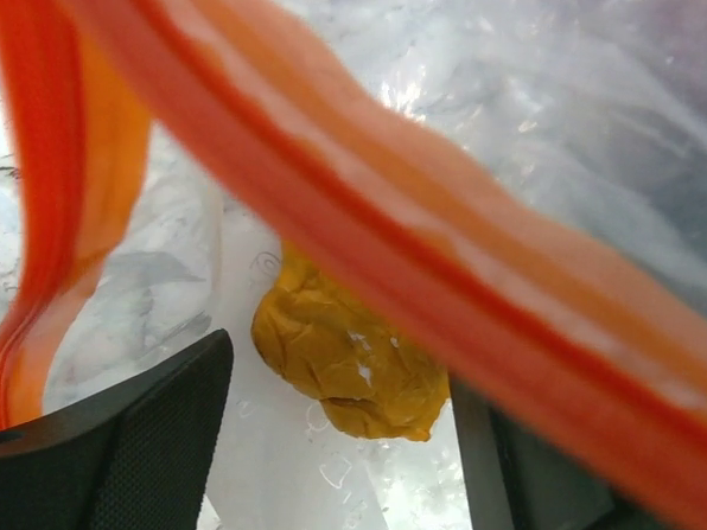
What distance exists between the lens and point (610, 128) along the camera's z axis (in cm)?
15.1

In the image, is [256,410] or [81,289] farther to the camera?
[256,410]

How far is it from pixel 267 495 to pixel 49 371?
8.9 centimetres

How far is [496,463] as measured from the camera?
0.313ft

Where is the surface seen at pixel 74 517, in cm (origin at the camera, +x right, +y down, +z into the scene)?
(-3.6, 3.3, 6.6)

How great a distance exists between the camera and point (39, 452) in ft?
0.208

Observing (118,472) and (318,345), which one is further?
(318,345)

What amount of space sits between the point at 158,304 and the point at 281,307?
44mm

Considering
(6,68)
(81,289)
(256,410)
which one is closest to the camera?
(6,68)

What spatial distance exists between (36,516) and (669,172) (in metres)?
0.176

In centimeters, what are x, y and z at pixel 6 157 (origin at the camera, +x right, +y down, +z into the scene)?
(-9.3, -2.9, 13.9)

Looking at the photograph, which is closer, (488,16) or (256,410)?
(488,16)

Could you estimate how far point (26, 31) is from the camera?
0.420 feet

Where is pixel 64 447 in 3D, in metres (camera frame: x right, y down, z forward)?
(-0.038, 0.024, 0.067)

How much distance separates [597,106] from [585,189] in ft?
0.080

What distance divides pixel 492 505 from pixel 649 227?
0.111 metres

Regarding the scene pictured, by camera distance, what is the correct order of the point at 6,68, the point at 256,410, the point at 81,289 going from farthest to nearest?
1. the point at 256,410
2. the point at 81,289
3. the point at 6,68

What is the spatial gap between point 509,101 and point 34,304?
15.3cm

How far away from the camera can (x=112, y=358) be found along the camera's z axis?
164 mm

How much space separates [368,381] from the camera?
5.42 inches

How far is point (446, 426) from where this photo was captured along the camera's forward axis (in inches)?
7.47

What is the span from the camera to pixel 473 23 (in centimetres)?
13.7

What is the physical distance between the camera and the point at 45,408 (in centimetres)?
17.0
